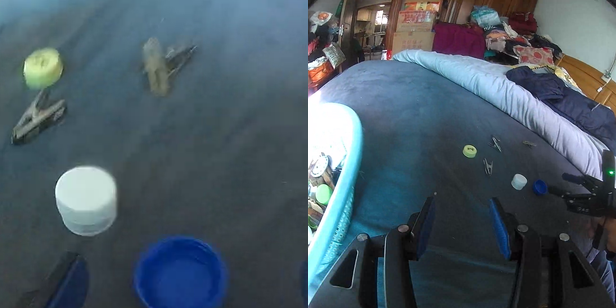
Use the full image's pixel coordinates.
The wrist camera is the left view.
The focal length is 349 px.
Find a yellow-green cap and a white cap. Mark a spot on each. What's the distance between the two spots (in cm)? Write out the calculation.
Yellow-green cap: pixel (43, 68), depth ≈ 23.1 cm
White cap: pixel (85, 200), depth ≈ 15.6 cm
Difference across the image ≈ 10.6 cm
Depth difference = 23.1 - 15.6 = 7.5 cm
Straight-line distance = √(difference across the image² + depth difference²) = √(10.6² + 7.5²) = 13.0 cm
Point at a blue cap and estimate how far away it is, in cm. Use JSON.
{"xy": [181, 280], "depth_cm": 15.0}
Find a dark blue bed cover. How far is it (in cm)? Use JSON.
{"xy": [251, 178], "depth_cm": 18.8}
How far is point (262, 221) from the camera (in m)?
0.17
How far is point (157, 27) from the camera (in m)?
0.29
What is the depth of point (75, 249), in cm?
15.9
